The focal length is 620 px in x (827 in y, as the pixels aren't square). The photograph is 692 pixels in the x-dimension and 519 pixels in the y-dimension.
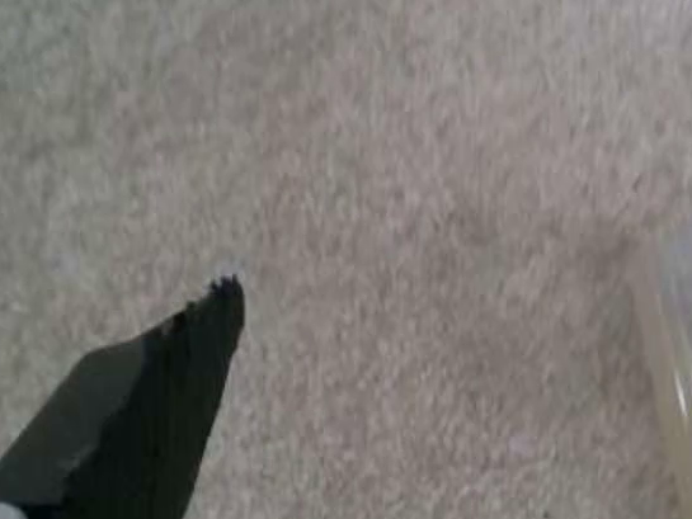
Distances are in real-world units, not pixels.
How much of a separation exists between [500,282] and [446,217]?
0.025 meters

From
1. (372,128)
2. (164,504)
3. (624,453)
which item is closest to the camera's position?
(164,504)

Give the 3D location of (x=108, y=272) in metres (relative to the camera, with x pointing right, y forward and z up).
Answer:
(-0.073, 0.208, -0.003)

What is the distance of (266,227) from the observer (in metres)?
0.211

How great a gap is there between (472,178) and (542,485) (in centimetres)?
8.2

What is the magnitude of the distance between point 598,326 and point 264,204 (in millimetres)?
115

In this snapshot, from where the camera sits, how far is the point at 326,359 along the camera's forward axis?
0.641ft

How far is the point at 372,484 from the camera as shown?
0.598ft

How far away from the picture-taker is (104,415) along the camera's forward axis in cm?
8.6

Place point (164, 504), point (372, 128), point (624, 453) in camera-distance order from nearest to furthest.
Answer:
point (164, 504) → point (624, 453) → point (372, 128)

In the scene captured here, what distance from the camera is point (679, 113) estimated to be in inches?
8.67

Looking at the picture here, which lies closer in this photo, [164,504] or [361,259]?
[164,504]

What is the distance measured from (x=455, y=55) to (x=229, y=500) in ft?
0.461

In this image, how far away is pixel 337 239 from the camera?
0.209 meters

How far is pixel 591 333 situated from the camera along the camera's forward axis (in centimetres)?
19.4

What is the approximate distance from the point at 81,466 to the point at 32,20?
197 mm

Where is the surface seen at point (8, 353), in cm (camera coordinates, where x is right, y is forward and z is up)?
(-9.8, 20.0, -2.1)

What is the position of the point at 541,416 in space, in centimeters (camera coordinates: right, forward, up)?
(6.1, 18.6, -3.7)

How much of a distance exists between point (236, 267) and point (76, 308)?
0.158 feet

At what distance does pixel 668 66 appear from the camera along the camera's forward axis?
0.746 feet

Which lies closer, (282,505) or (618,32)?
(282,505)

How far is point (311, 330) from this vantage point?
19.9 centimetres

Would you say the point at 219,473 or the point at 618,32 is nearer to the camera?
the point at 219,473
